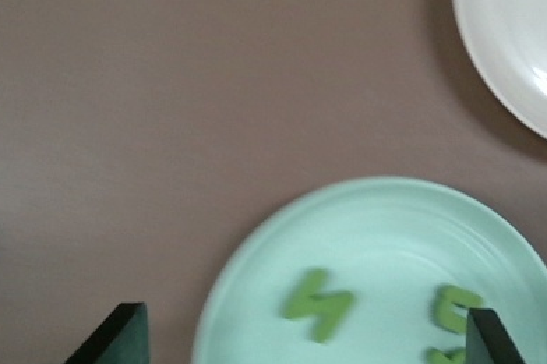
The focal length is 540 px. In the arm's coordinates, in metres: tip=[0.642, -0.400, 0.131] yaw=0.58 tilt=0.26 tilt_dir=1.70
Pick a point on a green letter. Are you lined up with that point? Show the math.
Green letter: at (332, 304)
Spot straight below the gripper: (296, 280)
Offset right in the image ≈ 0.020 m
Offset up in the image ≈ -0.014 m
Image right, in the arm's axes = (cos(yaw), sin(yaw)) = (cos(0.58), sin(0.58)) = (0.836, 0.548)
Image up, in the arm's axes = (-sin(yaw), cos(yaw)) = (-0.548, 0.836)
Move = offset right × image right + offset up × image up = 0.020 × (0.836, 0.548) + (-0.014) × (-0.548, 0.836) = (0.024, -0.001) m
Target = tip + move = (0.642, -0.400) + (0.024, -0.001) = (0.666, -0.401) m
Length of the move = √(0.024² + (-0.001)²) = 0.024 m
Lined up (within 0.02 m)? 0.024 ≥ 0.02, so no
